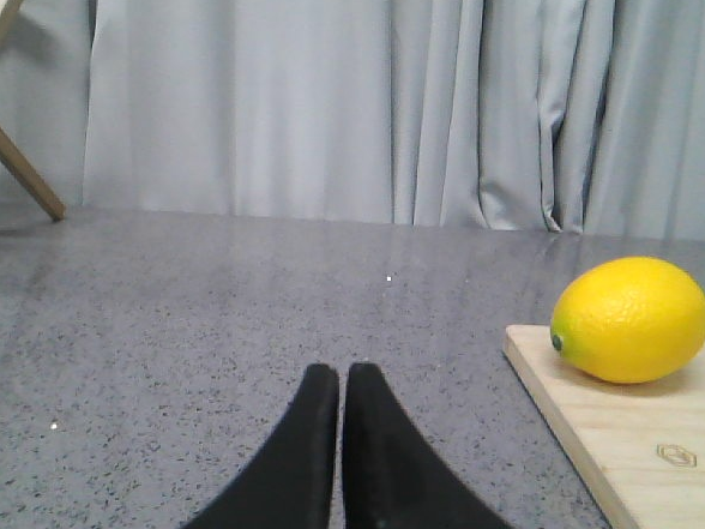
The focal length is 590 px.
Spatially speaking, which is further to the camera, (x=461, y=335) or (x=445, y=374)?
(x=461, y=335)

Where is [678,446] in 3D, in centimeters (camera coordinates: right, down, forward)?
(14.7, 8.2, 27.6)

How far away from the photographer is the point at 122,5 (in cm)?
62.4

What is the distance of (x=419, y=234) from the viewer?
2.239ft

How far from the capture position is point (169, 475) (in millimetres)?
263

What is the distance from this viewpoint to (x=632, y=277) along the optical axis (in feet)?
1.03

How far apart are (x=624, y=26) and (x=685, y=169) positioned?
0.665 feet

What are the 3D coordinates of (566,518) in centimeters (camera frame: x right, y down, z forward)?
(8.8, 10.5, 25.4)

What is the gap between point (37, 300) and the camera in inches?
17.07

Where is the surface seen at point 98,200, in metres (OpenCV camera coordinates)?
(-0.302, -0.076, 0.700)

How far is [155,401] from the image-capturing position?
0.32m

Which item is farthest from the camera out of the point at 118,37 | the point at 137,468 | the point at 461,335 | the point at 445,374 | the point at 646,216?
the point at 646,216

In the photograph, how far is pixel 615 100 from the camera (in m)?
0.68

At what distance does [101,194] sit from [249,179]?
0.18m

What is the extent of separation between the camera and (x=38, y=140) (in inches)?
26.29

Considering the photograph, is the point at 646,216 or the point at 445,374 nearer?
the point at 445,374

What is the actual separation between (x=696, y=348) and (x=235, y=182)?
1.728ft

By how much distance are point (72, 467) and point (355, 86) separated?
1.685 feet

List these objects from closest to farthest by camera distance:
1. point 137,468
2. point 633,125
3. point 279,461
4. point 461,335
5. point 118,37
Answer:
1. point 279,461
2. point 137,468
3. point 461,335
4. point 118,37
5. point 633,125

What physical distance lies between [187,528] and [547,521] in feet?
0.74

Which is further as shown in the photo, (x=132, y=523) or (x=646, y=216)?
(x=646, y=216)

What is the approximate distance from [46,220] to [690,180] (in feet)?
2.50

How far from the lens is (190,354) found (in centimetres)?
36.9
